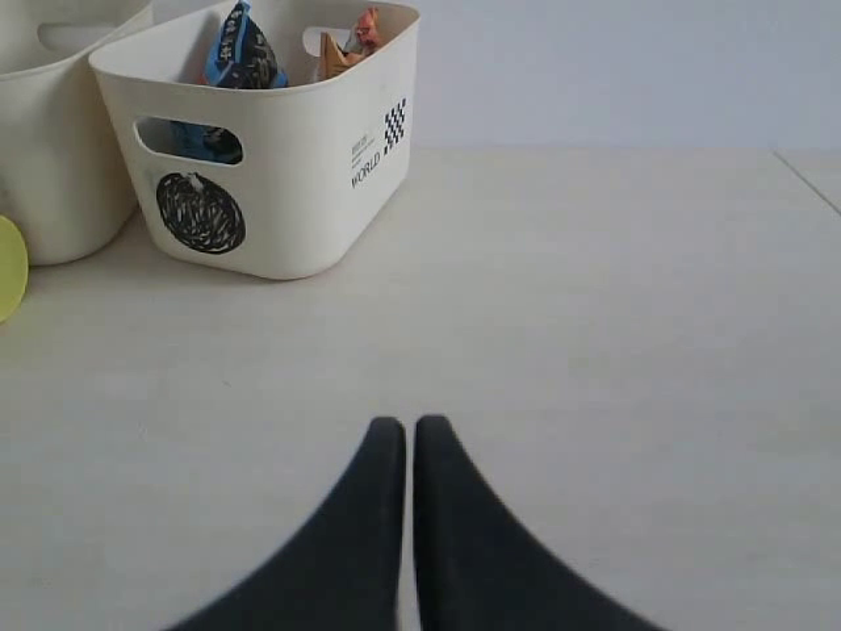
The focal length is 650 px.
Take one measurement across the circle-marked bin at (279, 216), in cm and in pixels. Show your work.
Actual size ≈ 23.0 cm
Opposite edges: (120, 140), (409, 140)
Size in pixels = 409 - 120 = 289 px
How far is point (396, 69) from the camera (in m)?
0.48
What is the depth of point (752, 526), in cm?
30.7
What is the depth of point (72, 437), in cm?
34.9
